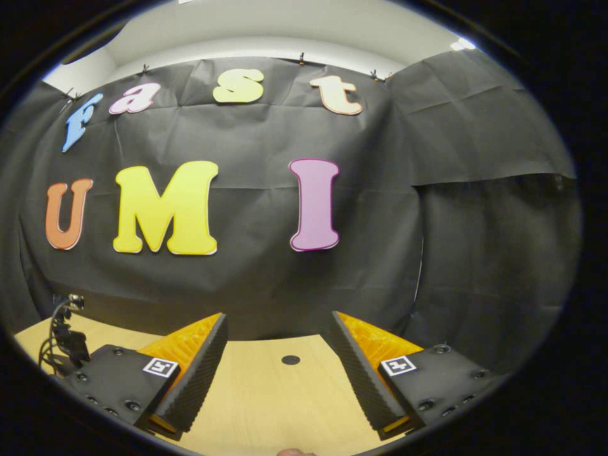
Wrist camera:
Which one is farther, camera-wise: the point at <218, 145> or the tabletop seen at <290, 360>? -> point at <218, 145>
The point at <147, 335> or the point at <353, 101>, farther from camera? -> point at <353, 101>
What's the depth to the point at <425, 329> (m)? Leave out the unit. -> 0.601
How far away does the point at <126, 152> sit from the point where this was shot (m)? Leave out the unit. -> 0.493
i need the depth for the point at <265, 174>
Measure in m. Leave out the unit. -> 0.646
What's the depth to the point at <231, 345> (m)? Leave out the unit. -> 0.550
Using depth, how far is the tabletop seen at <290, 360> from the point at <126, 152> (m)? Leave out the unit. -> 1.006
